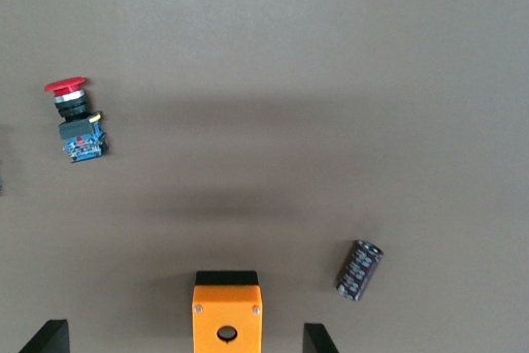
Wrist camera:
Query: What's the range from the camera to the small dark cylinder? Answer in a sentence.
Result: The distance from the camera to the small dark cylinder is 43.6cm.
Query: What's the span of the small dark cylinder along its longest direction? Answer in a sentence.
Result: Based on the photo, the length of the small dark cylinder is estimated at 6.7cm.
